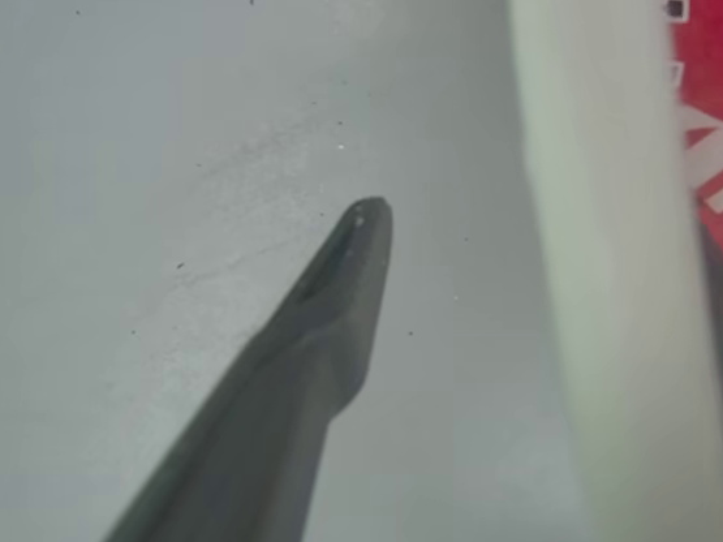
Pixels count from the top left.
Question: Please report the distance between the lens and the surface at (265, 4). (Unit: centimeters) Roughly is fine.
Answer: 22 cm

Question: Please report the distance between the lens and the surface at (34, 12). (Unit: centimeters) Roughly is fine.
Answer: 23 cm

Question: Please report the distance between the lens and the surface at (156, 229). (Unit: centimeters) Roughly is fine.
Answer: 24 cm

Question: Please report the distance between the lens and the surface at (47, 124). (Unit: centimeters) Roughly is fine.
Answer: 24 cm

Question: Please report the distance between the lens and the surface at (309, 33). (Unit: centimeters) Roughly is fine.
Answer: 22 cm

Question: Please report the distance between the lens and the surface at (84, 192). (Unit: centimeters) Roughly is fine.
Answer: 25 cm

